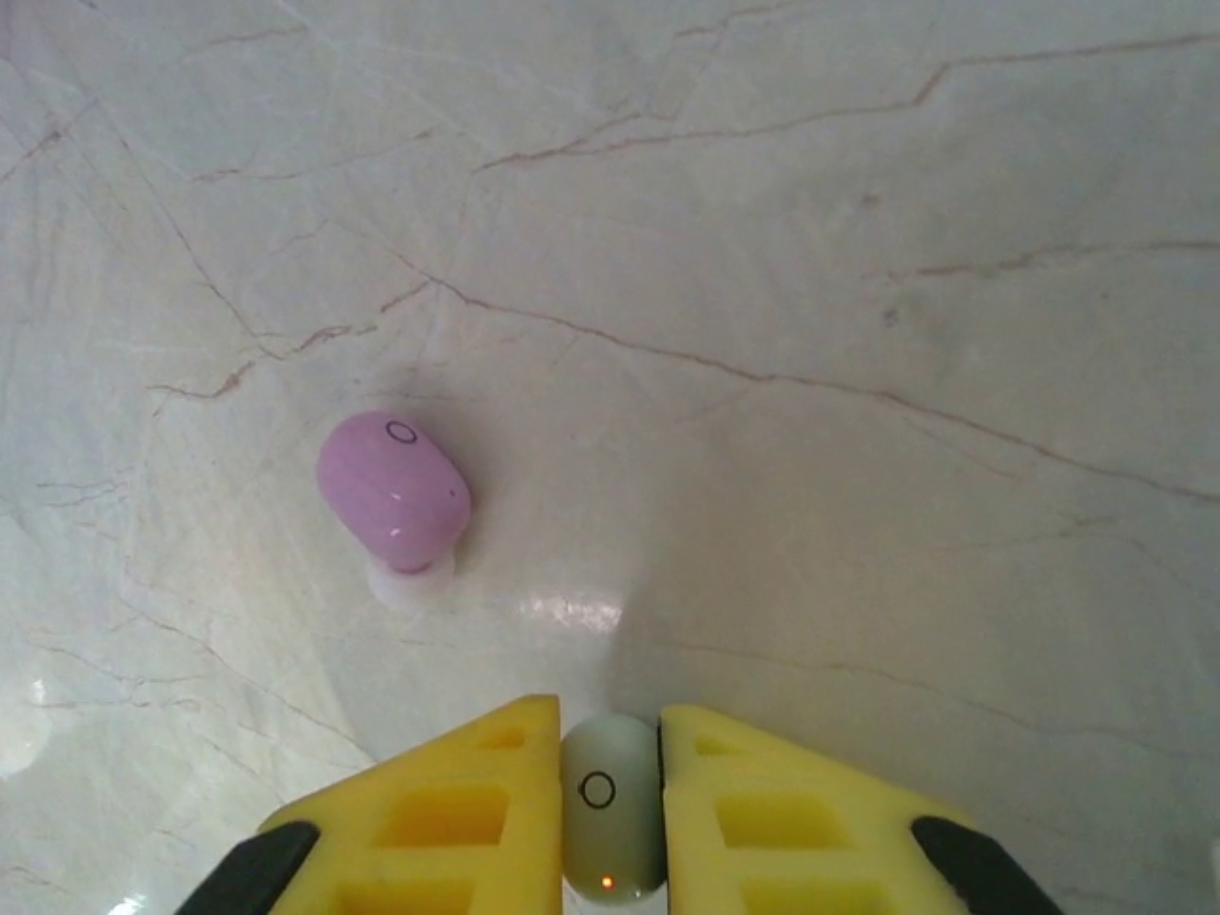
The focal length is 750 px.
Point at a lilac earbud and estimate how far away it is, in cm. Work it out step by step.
Pixel: (395, 487)
Opposite edges: (334, 430), (451, 547)
Apparent size = sqrt((451 - 334)^2 + (547 - 430)^2) = 165 px
True size ≈ 2.1 cm
Depth = focal length * true size / apparent size = 750 * 2.1 / 165 = 9.5 cm
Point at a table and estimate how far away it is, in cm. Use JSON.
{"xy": [858, 286], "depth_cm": 7.3}
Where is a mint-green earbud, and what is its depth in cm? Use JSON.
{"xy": [610, 786], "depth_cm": 8.5}
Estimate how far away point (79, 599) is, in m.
0.16
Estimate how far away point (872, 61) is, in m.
0.07
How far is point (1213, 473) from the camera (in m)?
0.06
